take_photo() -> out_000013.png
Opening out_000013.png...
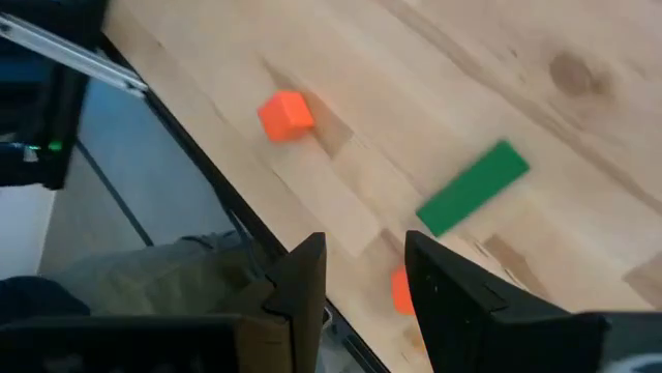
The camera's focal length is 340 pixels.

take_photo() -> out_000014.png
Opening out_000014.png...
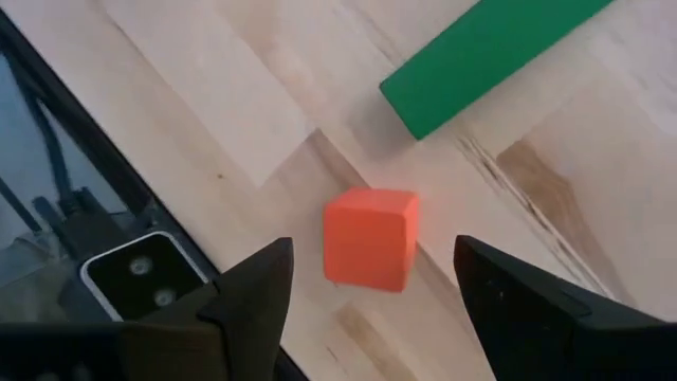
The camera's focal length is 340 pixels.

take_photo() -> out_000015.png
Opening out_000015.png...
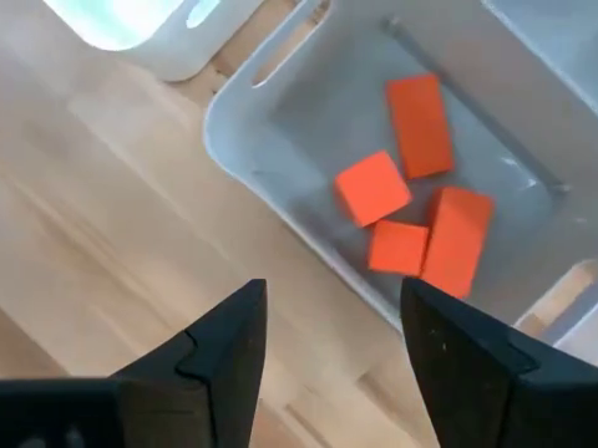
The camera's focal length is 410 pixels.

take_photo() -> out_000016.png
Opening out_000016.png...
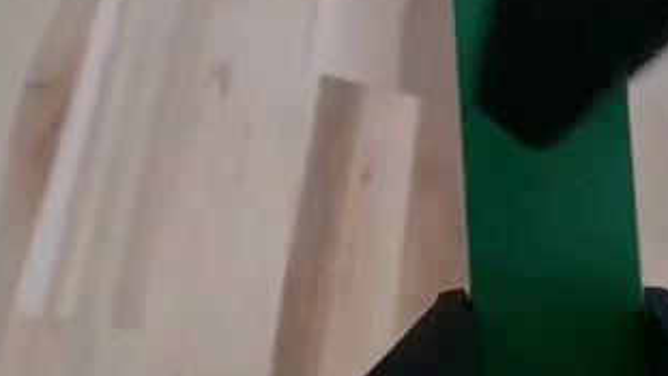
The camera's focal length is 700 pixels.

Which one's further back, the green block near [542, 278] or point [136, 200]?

Point [136, 200]

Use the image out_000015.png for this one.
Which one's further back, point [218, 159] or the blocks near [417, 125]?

The blocks near [417, 125]

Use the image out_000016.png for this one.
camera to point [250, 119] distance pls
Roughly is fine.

30 cm

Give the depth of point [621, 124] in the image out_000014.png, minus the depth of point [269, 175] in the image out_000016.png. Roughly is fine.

-18 cm

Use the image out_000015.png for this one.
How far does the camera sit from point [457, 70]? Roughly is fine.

24 cm

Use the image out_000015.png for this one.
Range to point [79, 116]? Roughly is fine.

27 cm

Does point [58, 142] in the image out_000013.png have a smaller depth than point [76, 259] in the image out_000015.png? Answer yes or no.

No

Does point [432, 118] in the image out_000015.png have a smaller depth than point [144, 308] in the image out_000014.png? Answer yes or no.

No

